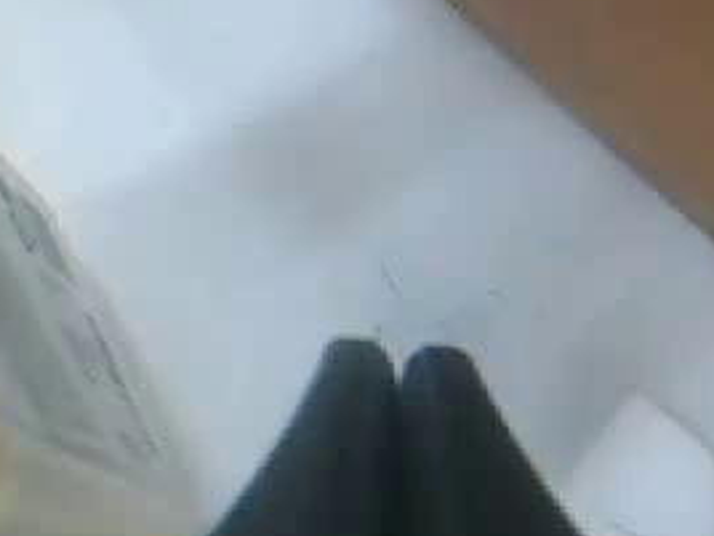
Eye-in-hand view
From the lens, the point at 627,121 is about 9.4 inches away.
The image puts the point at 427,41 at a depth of 10.7 inches.
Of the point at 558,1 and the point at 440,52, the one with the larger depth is the point at 440,52.
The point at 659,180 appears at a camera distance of 9.9 inches.
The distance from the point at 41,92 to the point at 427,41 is 3.2 inches.
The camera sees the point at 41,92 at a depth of 10.9 inches.
